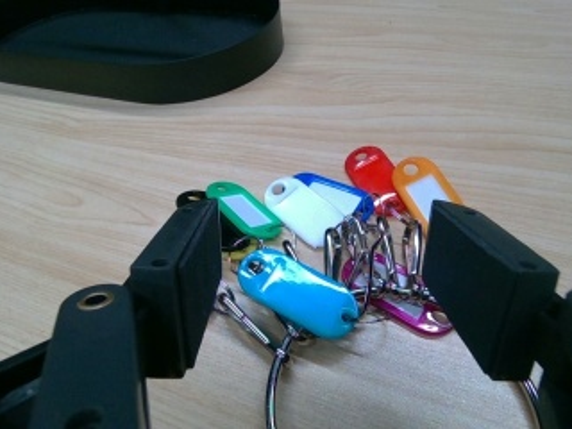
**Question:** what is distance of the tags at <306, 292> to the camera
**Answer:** 14.4 cm

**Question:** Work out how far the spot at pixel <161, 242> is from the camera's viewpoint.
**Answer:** 8.1 cm

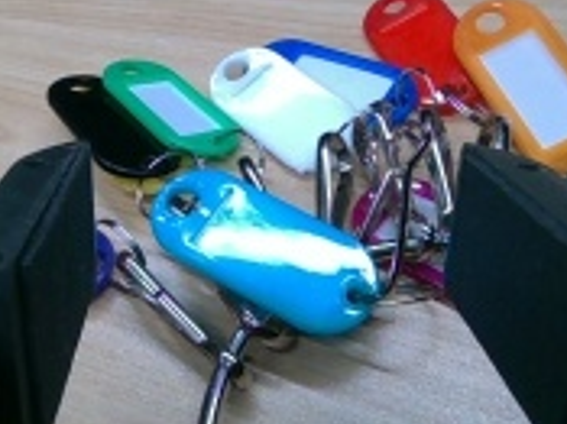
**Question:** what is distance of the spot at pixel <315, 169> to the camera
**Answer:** 15.9 cm

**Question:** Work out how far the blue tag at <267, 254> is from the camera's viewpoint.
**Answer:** 13.7 cm

